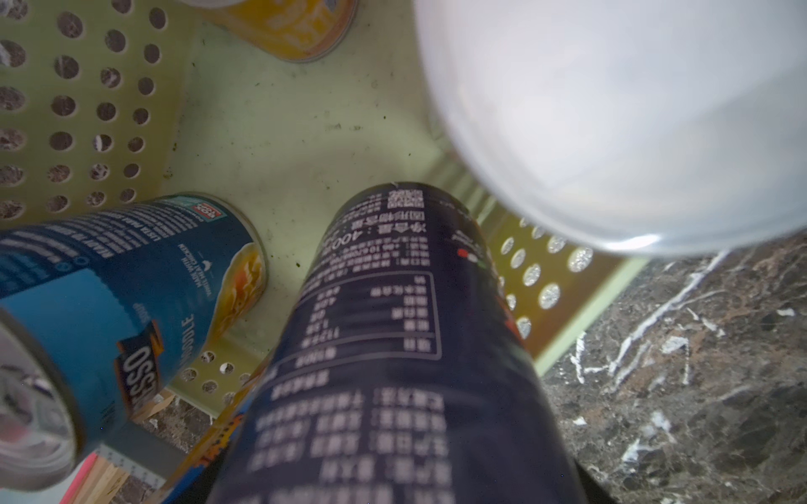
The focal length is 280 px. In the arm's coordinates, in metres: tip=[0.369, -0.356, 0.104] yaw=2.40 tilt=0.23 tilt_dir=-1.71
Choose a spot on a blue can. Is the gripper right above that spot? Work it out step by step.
Blue can: pixel (130, 283)
Where the gripper would land: (413, 297)
Error right in the image ≈ -0.103 m
Error up in the image ≈ 0.034 m
Image right, in the arm's axes = (cos(yaw), sin(yaw)) = (cos(2.40), sin(2.40)) = (-0.737, 0.675)
Image up, in the arm's axes = (-sin(yaw), cos(yaw)) = (-0.675, -0.737)
Move = error right × image right + error up × image up = -0.103 × (-0.737, 0.675) + 0.034 × (-0.675, -0.737) = (0.053, -0.095) m
Target = tip + move = (0.369, -0.356) + (0.053, -0.095) = (0.422, -0.451) m
Length of the move = √(0.053² + (-0.095)²) = 0.109 m
Lined up (within 0.02 m)? 0.109 ≥ 0.02, so no
